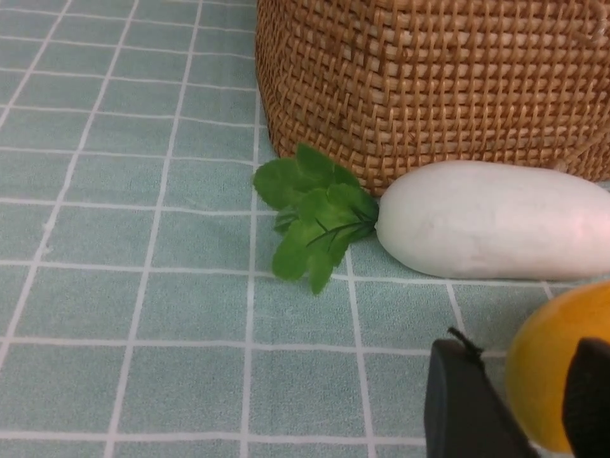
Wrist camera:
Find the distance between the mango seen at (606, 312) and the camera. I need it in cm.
21.0 cm
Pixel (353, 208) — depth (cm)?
27.2 cm
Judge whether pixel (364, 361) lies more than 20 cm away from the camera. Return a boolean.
true
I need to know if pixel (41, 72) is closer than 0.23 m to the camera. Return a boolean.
false
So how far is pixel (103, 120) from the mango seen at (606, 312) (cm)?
27.5 cm
